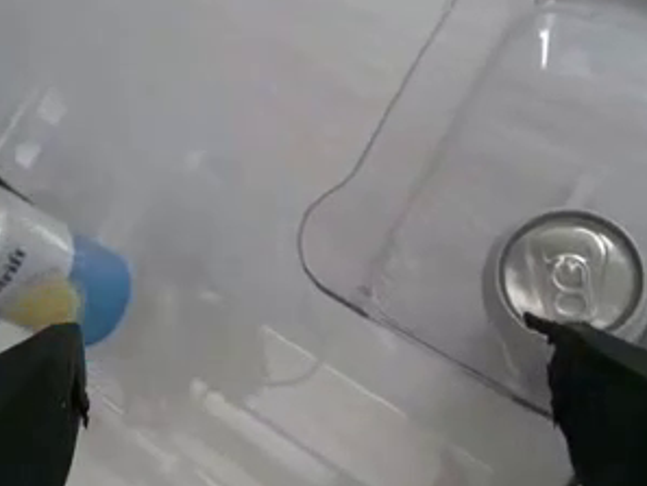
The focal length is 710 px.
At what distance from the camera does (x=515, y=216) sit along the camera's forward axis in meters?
0.433

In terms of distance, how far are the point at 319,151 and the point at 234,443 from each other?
197mm

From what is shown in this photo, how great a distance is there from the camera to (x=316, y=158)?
1.567ft

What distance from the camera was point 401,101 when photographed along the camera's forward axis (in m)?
0.474

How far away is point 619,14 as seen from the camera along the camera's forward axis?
45.4 centimetres

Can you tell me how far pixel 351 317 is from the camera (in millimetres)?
441

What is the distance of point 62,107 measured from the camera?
1.778ft

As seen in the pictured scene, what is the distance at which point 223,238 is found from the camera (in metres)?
0.477

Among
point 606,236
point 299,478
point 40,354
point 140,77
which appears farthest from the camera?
point 140,77

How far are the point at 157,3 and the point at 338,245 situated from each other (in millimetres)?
256

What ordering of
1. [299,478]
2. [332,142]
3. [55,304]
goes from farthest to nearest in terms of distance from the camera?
[332,142] → [299,478] → [55,304]

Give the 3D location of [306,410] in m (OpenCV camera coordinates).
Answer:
(-0.012, 0.101, 0.431)

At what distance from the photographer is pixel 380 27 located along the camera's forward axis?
0.495 meters

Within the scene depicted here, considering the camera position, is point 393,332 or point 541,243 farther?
point 393,332

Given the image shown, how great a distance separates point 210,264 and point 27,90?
0.762ft

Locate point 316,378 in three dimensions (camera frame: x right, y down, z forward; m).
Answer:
(-0.005, 0.082, 0.435)

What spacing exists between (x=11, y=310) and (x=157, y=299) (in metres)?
0.124

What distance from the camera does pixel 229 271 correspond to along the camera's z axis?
0.469 m

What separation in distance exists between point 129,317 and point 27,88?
22.4 centimetres

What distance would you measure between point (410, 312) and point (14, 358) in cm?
35.8

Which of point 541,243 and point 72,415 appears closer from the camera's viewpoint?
point 72,415

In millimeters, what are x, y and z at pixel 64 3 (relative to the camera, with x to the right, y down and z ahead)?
(-219, -203, 573)

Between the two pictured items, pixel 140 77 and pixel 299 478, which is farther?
pixel 140 77
